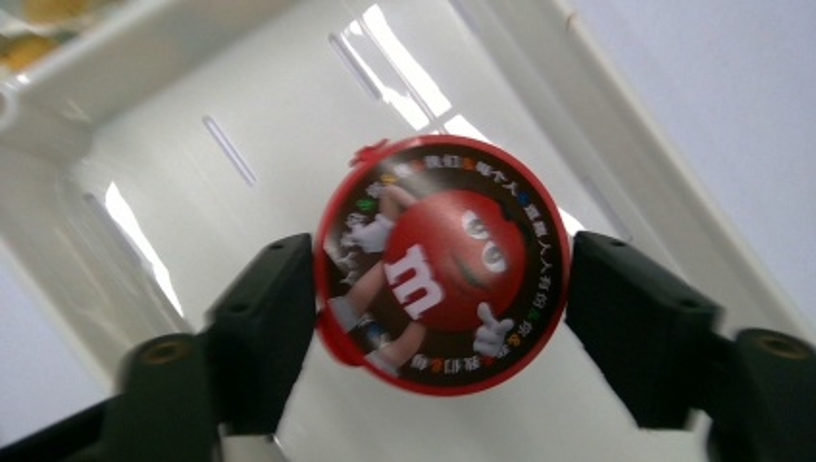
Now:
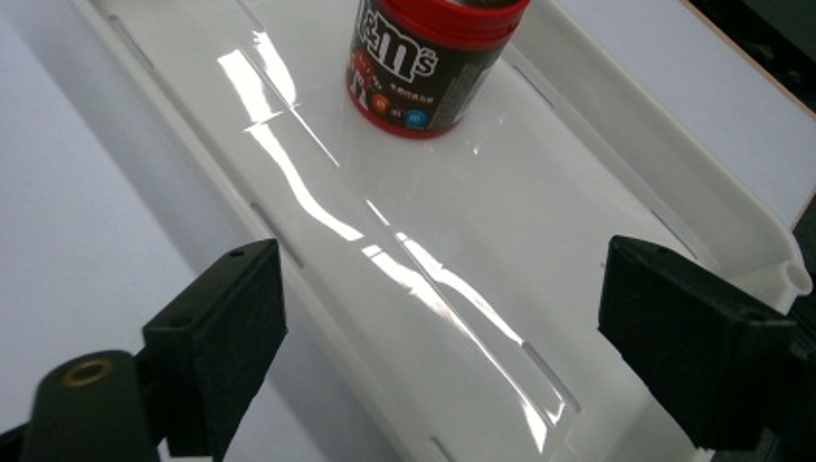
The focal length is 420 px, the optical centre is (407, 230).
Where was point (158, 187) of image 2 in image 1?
hidden
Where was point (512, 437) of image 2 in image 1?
out of view
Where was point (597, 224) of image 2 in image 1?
hidden
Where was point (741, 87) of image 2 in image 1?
out of view
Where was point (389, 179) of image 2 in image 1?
hidden
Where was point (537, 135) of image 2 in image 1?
hidden
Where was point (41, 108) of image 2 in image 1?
[41, 328]
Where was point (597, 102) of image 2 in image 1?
[693, 253]
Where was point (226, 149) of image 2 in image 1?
hidden
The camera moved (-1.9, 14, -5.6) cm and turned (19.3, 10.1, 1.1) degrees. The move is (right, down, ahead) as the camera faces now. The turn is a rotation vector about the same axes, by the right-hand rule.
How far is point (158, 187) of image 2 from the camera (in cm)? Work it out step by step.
In image 1: hidden, so can't triangulate
Estimated depth ≈ 17.0 cm
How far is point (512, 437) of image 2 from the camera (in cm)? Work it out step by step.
In image 1: out of view, so can't triangulate
Estimated depth ≈ 16.6 cm
